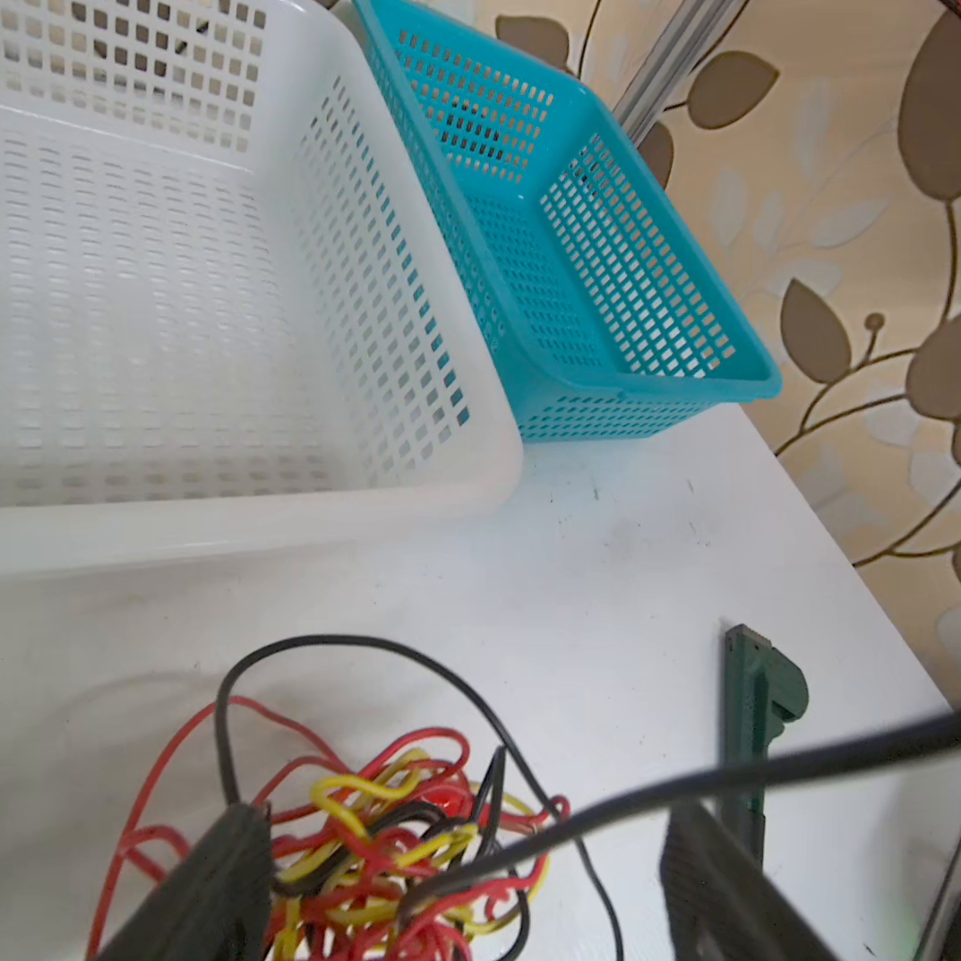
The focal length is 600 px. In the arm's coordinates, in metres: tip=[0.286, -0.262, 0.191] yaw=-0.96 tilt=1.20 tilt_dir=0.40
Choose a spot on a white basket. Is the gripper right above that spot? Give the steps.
White basket: at (38, 287)
Where the gripper would land: (293, 915)
Offset right in the picture ≈ -0.155 m
Offset up in the picture ≈ 0.246 m
Picture right, in the arm's axes = (cos(yaw), sin(yaw)) = (cos(-0.96), sin(-0.96)) = (0.574, -0.819)
Picture up, in the arm's axes = (-sin(yaw), cos(yaw)) = (0.819, 0.574)
Move = offset right × picture right + offset up × picture up = -0.155 × (0.574, -0.819) + 0.246 × (0.819, 0.574) = (0.113, 0.268) m
Target = tip + move = (0.286, -0.262) + (0.113, 0.268) = (0.399, 0.006) m
Length of the move = √(0.113² + 0.268²) = 0.291 m
Lined up (within 0.02 m)? 0.291 ≥ 0.02, so no
